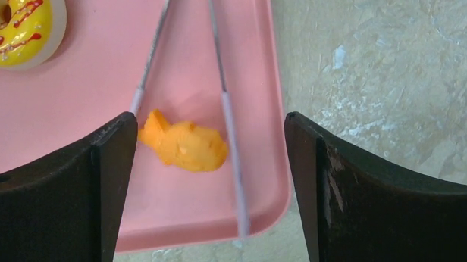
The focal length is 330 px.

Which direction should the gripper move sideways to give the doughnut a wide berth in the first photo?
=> right
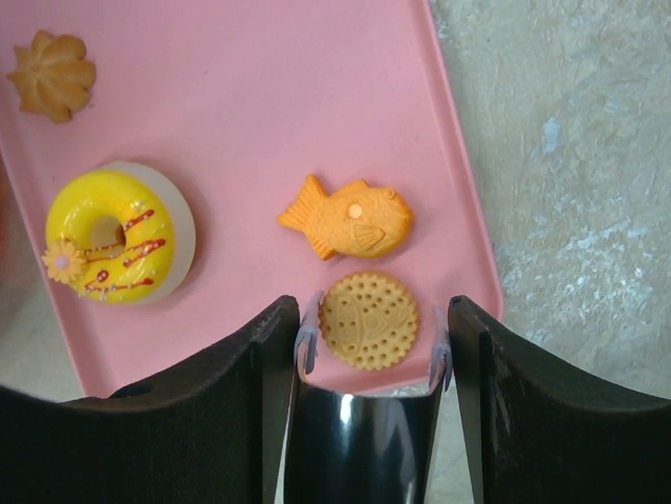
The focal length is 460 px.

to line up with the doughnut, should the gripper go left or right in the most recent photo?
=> left
